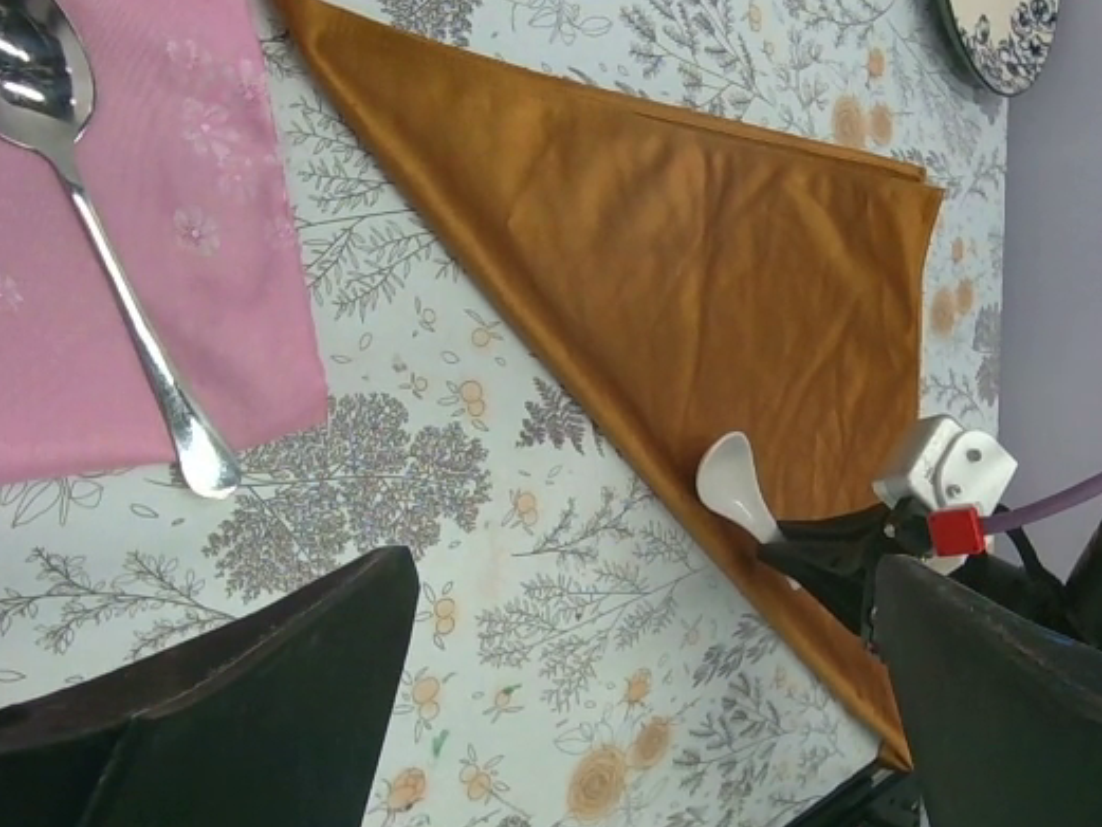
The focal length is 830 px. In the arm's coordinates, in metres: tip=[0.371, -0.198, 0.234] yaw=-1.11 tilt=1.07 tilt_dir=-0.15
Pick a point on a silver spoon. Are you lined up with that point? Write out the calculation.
Silver spoon: at (39, 64)
Where the gripper would land if it went straight down: (226, 486)
Offset right in the image ~ -0.054 m
Offset up in the image ~ 0.124 m
Image right, in the arm's axes = (cos(yaw), sin(yaw)) = (cos(-1.11), sin(-1.11)) = (0.445, -0.896)
Image up, in the arm's axes = (-sin(yaw), cos(yaw)) = (0.896, 0.445)
Move = offset right * image right + offset up * image up = -0.054 * (0.445, -0.896) + 0.124 * (0.896, 0.445) = (0.087, 0.104) m
Target = tip + move = (0.371, -0.198) + (0.087, 0.104) = (0.458, -0.094) m
Length of the move = sqrt(0.087**2 + 0.104**2) = 0.136 m
Lined up (within 0.02 m)? 0.136 >= 0.02, so no
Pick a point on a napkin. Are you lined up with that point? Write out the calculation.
Napkin: at (711, 276)
Where the gripper would land if it went straight down: (226, 486)
Offset right in the image ~ 0.254 m
Offset up in the image ~ 0.100 m
Image right, in the arm's axes = (cos(yaw), sin(yaw)) = (cos(-1.11), sin(-1.11)) = (0.445, -0.896)
Image up, in the arm's axes = (-sin(yaw), cos(yaw)) = (0.896, 0.445)
Move = offset right * image right + offset up * image up = 0.254 * (0.445, -0.896) + 0.100 * (0.896, 0.445) = (0.203, -0.183) m
Target = tip + move = (0.371, -0.198) + (0.203, -0.183) = (0.574, -0.381) m
Length of the move = sqrt(0.203**2 + (-0.183)**2) = 0.273 m
Lined up (within 0.02 m)? 0.273 >= 0.02, so no
